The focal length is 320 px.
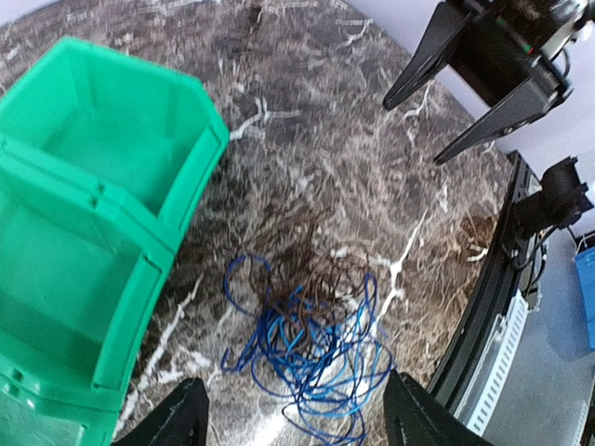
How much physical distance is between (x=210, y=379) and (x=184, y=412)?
6.62 inches

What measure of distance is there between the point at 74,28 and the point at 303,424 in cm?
51.4

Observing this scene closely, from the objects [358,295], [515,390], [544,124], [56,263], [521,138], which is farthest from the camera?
[521,138]

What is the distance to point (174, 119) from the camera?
0.847 feet

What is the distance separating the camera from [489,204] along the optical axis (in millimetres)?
438

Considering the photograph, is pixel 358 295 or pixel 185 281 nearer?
pixel 185 281

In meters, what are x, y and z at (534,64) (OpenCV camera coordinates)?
(0.142, -0.093, 0.131)

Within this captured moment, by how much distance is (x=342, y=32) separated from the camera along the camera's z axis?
0.471m

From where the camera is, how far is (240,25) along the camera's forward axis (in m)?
0.388

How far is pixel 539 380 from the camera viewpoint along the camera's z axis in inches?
13.72

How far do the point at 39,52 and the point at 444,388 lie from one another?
613 millimetres

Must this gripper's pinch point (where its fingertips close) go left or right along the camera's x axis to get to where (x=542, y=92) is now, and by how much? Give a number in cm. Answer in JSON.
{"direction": "right", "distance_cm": 14.2}

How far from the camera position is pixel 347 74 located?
16.66 inches

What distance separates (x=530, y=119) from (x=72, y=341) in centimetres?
33.9

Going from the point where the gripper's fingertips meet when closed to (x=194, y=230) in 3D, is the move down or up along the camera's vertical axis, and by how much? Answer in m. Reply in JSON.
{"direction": "up", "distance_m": 0.048}

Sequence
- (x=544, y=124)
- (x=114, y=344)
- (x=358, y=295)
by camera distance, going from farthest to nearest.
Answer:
(x=544, y=124) → (x=358, y=295) → (x=114, y=344)

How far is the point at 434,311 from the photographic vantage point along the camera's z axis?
0.322 m

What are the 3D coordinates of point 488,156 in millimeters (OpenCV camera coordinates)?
(362, -123, 495)

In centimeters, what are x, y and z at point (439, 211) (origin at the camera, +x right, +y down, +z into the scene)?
(19.3, -1.7, 38.3)

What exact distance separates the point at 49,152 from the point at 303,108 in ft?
0.922

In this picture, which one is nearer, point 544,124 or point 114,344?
point 114,344

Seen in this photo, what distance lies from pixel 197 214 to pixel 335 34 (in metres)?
0.390

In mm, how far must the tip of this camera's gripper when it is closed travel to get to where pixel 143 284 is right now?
143

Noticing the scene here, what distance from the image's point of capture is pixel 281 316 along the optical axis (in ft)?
0.853

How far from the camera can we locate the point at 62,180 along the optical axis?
161mm

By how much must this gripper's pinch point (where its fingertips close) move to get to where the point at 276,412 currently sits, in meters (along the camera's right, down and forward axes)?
(-0.013, 0.099, 0.137)

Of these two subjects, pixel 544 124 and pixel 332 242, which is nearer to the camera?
pixel 332 242
